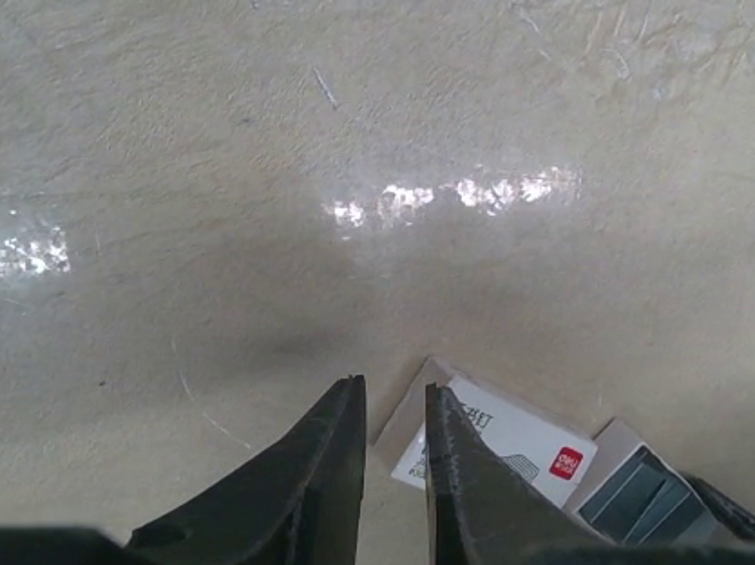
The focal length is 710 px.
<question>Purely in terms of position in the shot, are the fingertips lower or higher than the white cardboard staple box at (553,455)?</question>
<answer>higher</answer>
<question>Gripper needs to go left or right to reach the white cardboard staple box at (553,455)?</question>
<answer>right</answer>
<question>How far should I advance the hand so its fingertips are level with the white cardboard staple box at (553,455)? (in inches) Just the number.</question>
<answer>0.4</answer>
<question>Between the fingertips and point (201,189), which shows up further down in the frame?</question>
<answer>the fingertips</answer>
